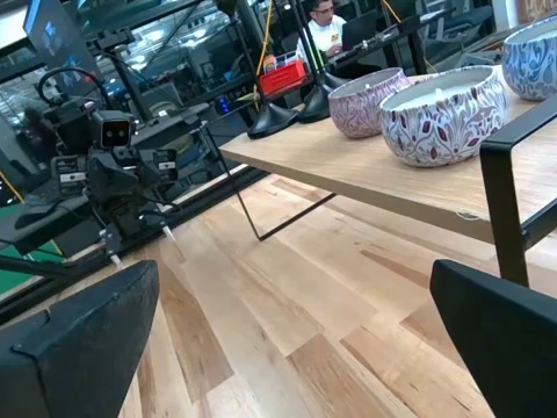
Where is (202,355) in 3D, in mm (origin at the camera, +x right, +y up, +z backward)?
(-76, -145, -370)

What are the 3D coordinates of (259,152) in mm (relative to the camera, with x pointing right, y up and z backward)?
(-20, 57, -384)

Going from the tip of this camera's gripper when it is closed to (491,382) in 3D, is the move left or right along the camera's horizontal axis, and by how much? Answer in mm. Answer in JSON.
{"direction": "right", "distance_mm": 41}

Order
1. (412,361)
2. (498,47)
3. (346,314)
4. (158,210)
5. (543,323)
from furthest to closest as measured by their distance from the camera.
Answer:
1. (498,47)
2. (158,210)
3. (346,314)
4. (412,361)
5. (543,323)

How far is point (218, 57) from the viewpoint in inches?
149.63

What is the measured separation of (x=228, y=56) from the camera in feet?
12.573

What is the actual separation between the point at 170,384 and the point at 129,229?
16.54 inches

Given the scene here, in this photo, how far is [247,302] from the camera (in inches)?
16.64

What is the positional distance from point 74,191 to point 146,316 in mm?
483

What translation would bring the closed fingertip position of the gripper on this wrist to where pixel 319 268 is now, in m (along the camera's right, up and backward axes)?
(0.039, -0.048, -0.318)

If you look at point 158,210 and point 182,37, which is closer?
point 158,210

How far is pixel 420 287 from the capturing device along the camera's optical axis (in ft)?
1.116

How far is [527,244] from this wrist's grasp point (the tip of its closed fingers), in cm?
8.8

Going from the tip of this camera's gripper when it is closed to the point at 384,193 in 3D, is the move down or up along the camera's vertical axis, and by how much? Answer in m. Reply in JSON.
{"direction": "up", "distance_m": 0.027}

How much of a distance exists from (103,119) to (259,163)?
287mm

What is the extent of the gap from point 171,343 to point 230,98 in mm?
3412

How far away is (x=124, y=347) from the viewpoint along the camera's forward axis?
0.085 m

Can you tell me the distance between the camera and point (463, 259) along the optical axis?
0.349m

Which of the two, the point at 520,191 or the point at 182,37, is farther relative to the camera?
the point at 182,37

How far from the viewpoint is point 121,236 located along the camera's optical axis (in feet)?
2.361

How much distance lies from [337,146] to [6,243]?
3.370 ft

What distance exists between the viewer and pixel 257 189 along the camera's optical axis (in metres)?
0.742

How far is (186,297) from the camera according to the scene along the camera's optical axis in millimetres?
483

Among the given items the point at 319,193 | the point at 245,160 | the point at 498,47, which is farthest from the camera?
the point at 498,47

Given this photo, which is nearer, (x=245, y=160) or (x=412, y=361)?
(x=412, y=361)

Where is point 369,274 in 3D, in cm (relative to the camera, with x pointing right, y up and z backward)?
(9.2, -6.6, -38.3)

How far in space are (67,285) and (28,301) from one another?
0.071 metres
